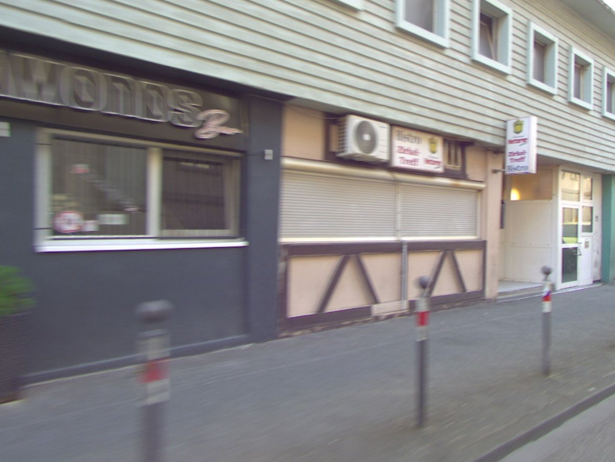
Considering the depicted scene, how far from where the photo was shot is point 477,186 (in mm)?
8187

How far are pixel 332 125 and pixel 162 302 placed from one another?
3.06 meters

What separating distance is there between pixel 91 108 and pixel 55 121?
309 mm

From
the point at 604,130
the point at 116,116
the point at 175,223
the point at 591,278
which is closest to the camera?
the point at 116,116

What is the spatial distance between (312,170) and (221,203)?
1.34 meters

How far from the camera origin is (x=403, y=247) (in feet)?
23.1

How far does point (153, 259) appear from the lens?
16.1 ft

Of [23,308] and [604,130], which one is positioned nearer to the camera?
[23,308]

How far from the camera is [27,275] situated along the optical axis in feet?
14.0

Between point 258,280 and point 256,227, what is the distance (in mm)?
620

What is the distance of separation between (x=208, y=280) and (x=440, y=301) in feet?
13.7

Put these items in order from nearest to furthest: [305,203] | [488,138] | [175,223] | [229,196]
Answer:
[175,223] → [229,196] → [305,203] → [488,138]

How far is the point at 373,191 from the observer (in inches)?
269

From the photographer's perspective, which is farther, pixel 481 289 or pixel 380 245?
pixel 481 289

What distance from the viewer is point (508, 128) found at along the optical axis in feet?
26.8

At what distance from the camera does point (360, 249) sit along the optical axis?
6517 millimetres

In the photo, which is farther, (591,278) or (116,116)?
(591,278)

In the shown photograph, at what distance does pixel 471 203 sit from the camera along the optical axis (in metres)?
8.27

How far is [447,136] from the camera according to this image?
24.9 feet

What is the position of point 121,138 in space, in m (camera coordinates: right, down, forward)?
(-1.82, -0.88, 4.65)

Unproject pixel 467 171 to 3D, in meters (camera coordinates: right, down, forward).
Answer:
(2.95, -1.04, 8.06)

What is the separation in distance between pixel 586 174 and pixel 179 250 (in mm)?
10836

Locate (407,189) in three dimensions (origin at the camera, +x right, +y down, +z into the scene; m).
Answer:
(1.65, -0.65, 7.28)
